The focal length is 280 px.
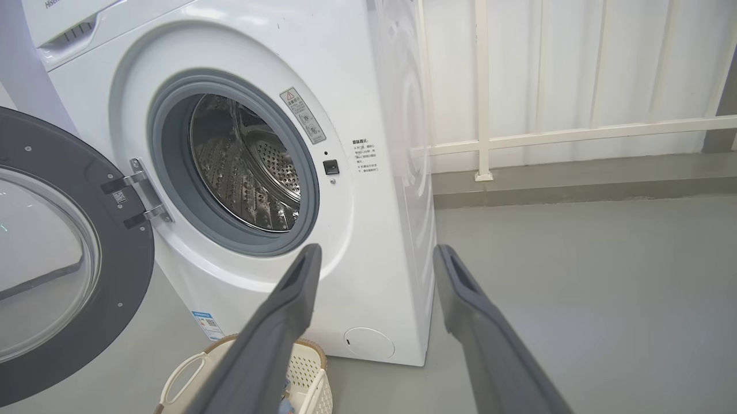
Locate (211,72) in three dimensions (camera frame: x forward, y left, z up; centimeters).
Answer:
(38.7, 21.2, 18.3)

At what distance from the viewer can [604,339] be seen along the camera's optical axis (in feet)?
1.760

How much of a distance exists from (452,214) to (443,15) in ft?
2.313

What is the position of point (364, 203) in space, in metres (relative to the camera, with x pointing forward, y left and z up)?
(0.398, 0.000, 0.001)

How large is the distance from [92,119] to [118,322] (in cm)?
35.9

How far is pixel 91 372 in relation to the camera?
2.347 feet

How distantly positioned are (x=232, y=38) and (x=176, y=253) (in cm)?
44.3

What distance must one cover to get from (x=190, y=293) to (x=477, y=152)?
1.101 m

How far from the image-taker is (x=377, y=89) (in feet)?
1.063

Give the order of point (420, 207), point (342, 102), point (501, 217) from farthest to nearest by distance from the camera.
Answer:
point (501, 217) → point (420, 207) → point (342, 102)

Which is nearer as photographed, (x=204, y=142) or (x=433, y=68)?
(x=204, y=142)

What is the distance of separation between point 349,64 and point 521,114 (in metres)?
1.005

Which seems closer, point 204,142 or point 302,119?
point 302,119

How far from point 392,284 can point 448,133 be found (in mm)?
848

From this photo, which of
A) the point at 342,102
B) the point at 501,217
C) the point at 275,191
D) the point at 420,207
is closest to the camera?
the point at 342,102

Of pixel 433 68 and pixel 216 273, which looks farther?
pixel 433 68

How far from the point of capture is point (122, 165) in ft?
1.643

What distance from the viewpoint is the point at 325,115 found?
0.368 meters

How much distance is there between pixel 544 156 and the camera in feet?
3.808

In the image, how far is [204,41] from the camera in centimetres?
36.5

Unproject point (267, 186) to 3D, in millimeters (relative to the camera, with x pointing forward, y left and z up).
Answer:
(747, 256, 49)

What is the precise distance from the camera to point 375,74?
317 millimetres

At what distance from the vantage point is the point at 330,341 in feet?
1.884
